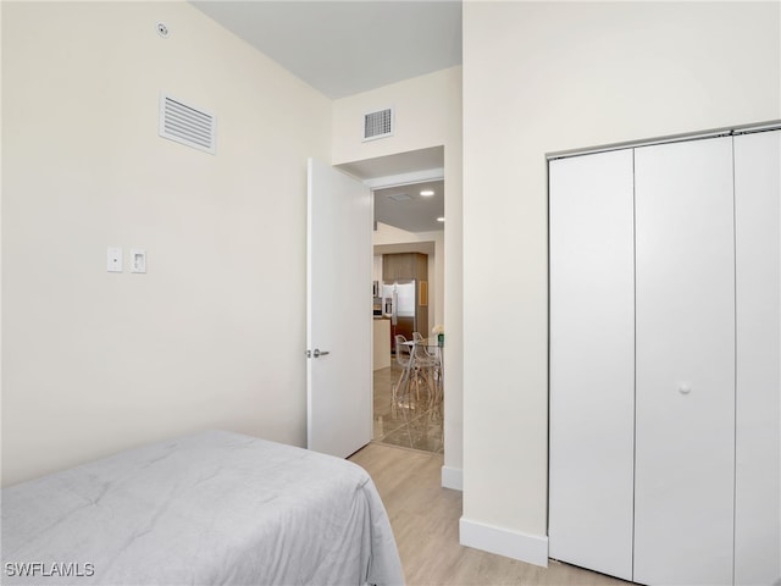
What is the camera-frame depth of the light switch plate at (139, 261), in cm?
194.0
